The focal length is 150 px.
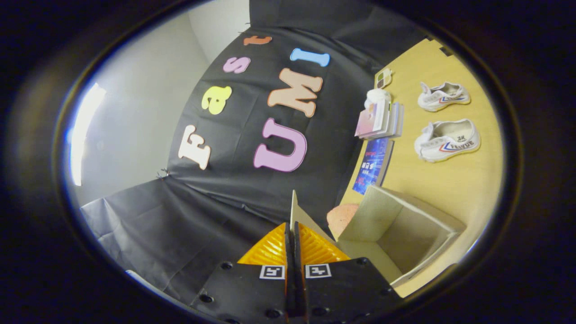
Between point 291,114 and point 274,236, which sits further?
point 291,114

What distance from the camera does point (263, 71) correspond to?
82.5 centimetres

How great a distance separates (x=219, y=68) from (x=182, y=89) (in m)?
0.39

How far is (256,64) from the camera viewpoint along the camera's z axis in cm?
81.4

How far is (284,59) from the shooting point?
808 millimetres

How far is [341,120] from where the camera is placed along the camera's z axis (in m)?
0.86

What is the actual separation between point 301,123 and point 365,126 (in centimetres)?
39.7

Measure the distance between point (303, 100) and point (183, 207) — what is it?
1094 millimetres

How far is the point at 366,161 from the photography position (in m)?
0.62

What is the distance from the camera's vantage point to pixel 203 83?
2.728ft

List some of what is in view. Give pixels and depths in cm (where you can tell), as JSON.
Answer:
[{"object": "book", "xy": [373, 165], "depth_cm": 55.1}, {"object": "shoes", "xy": [443, 96]}, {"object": "yellow wood counter", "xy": [445, 184]}, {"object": "box", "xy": [400, 229], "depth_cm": 30.5}, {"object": "wall cloth", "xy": [216, 198], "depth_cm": 91.8}]

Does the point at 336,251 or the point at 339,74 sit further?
the point at 339,74

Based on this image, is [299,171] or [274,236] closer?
[274,236]

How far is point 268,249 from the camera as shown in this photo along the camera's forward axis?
0.09 meters

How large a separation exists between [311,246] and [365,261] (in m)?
0.04

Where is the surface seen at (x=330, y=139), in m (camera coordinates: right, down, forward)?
(0.245, -0.202, 0.881)

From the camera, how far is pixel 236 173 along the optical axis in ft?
3.00

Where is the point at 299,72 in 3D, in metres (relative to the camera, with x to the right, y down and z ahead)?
(0.055, -0.759, 0.826)
